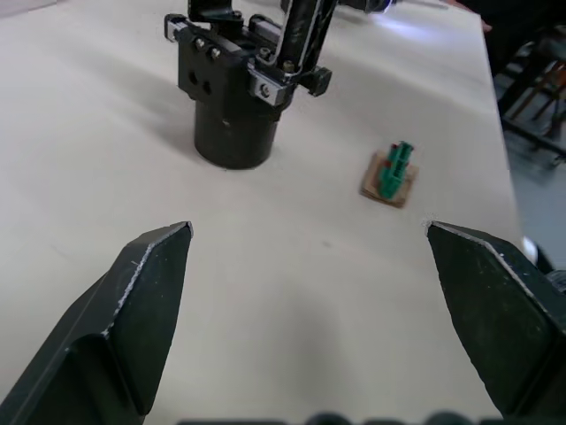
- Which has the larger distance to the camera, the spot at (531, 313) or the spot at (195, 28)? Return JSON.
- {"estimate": "spot at (195, 28)"}
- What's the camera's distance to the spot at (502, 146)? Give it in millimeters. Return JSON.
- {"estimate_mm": 288}
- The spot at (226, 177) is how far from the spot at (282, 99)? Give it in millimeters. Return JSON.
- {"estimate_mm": 58}
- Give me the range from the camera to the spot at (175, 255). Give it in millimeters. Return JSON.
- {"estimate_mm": 87}
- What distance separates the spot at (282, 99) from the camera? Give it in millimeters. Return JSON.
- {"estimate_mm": 162}
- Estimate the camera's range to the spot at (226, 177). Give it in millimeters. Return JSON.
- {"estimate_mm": 197}
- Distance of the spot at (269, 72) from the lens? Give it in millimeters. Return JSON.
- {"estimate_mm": 158}
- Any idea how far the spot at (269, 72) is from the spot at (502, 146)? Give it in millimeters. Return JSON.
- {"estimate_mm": 231}
